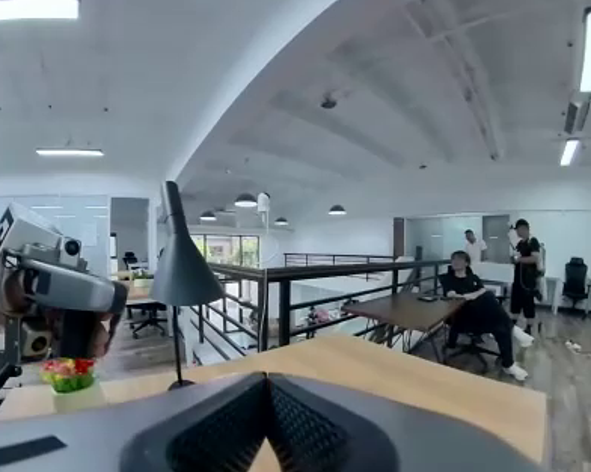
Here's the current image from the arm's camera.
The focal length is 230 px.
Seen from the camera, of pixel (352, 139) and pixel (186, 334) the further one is pixel (352, 139).
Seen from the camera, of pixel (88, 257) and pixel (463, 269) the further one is pixel (88, 257).
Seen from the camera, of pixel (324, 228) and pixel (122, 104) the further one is pixel (324, 228).
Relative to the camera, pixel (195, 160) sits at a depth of 2.46 meters.
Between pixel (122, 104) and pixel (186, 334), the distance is 4.07 meters.
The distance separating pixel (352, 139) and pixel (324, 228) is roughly 3.48 meters.
